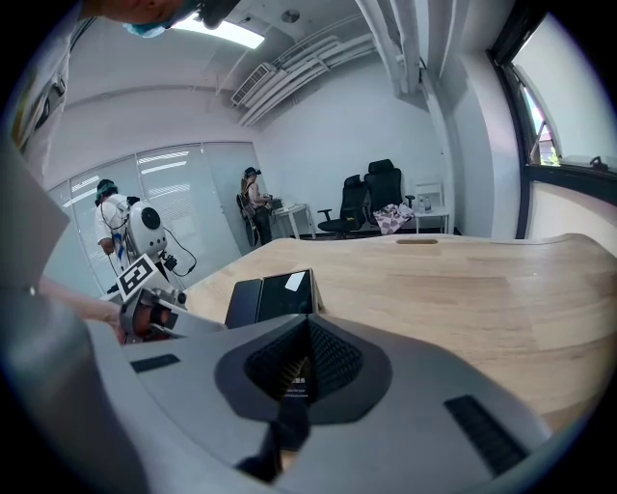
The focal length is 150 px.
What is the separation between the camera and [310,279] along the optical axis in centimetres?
17.1

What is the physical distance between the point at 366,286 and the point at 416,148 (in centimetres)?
225.5

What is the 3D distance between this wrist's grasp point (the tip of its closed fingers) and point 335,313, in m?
0.148

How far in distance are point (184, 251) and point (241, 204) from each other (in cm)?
120.7

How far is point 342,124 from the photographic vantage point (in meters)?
1.886

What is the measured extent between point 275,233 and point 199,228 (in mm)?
1600

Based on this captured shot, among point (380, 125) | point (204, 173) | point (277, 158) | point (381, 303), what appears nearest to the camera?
point (381, 303)

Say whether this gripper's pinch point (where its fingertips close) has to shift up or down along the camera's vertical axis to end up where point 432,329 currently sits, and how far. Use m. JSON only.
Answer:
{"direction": "down", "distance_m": 0.060}

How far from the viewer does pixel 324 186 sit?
8.174 feet

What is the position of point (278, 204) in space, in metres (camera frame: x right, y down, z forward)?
(-0.560, -0.731, 2.613)

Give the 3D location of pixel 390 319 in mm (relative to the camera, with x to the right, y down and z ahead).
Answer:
(121, 112, 183)

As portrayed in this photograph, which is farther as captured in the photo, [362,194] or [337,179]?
[337,179]

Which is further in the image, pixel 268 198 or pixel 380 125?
pixel 268 198

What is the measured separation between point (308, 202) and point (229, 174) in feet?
5.273

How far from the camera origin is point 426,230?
72.19 inches

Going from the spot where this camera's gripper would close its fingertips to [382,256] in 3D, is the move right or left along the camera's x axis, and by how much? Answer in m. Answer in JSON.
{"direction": "right", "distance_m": 0.196}

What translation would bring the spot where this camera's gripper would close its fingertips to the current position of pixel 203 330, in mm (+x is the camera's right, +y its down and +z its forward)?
(-109, 43, 21)

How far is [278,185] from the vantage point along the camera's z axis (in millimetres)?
3022

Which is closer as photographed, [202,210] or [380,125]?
[380,125]

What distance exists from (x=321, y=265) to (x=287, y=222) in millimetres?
3063

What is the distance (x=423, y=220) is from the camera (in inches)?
71.60

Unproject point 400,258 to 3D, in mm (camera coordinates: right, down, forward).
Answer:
(222, 35, 318)

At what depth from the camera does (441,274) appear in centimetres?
22.2

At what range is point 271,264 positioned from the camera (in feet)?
1.650

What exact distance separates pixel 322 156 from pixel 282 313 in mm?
2662

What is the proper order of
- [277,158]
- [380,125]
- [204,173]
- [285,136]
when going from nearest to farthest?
1. [380,125]
2. [204,173]
3. [285,136]
4. [277,158]

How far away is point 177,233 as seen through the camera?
1.818 meters
